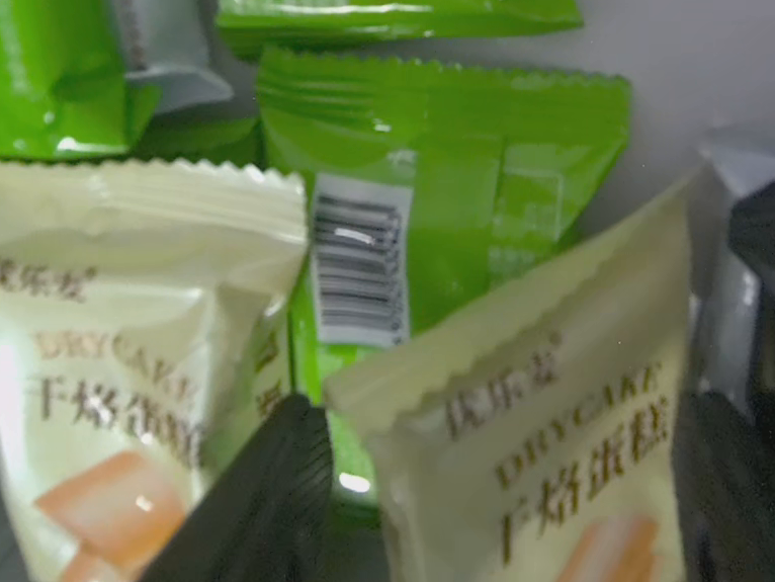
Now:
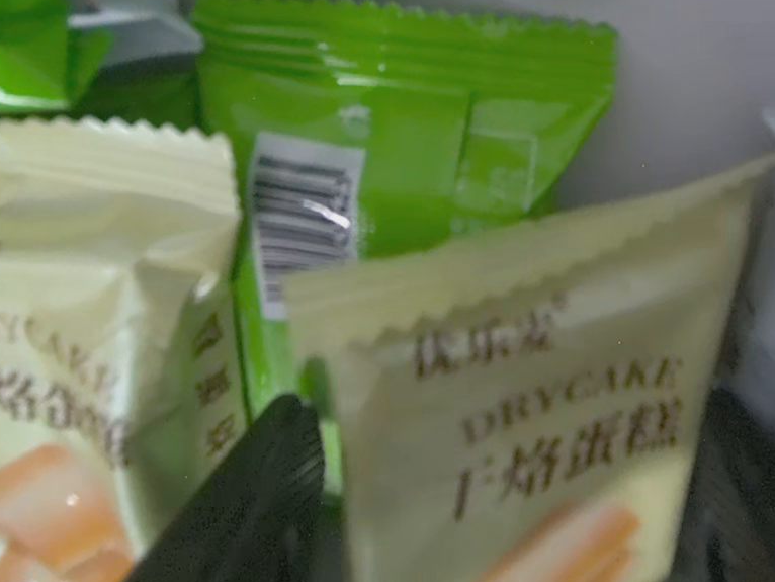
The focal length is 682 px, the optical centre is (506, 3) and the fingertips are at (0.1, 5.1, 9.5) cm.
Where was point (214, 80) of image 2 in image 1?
[278, 127]
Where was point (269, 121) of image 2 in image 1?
[327, 163]
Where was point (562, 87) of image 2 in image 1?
[583, 131]
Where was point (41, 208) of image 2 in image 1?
[134, 237]
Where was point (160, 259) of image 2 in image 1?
[238, 282]
